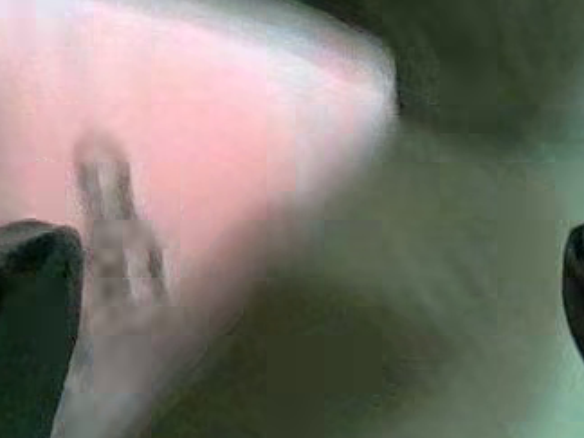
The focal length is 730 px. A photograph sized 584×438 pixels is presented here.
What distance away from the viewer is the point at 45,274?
0.086 meters

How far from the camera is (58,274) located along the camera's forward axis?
0.301 ft

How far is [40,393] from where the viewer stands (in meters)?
0.087

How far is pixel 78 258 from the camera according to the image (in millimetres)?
105
